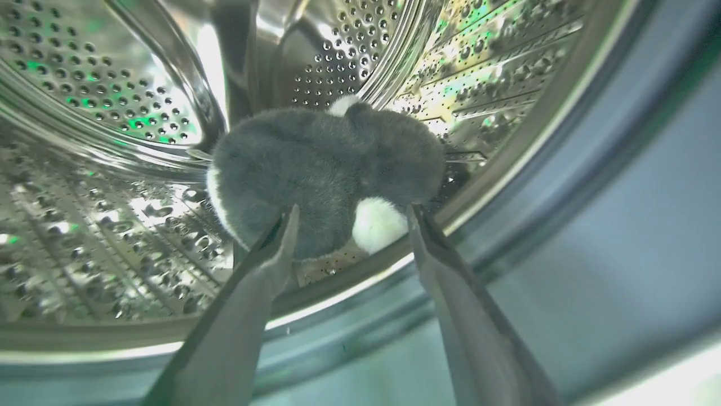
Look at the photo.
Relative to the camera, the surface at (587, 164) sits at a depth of 11.0 cm.
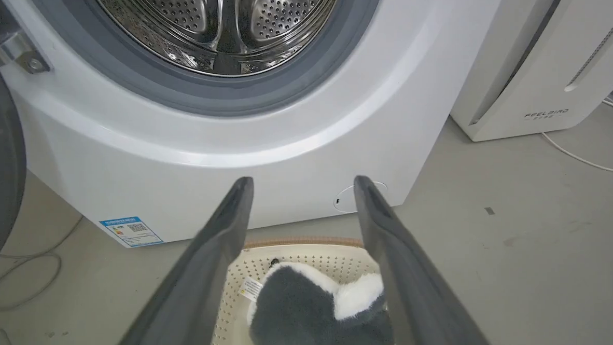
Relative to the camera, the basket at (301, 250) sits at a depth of 41.0 cm.
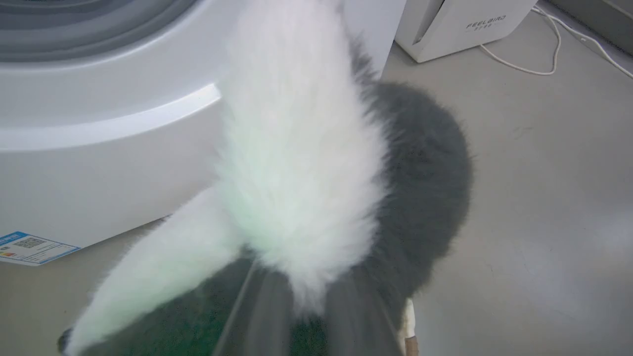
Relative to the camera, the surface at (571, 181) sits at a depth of 50.9 cm.
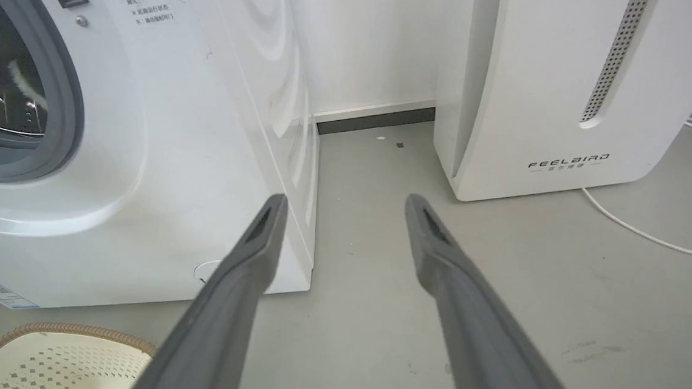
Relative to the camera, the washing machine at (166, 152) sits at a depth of 29.8 cm.
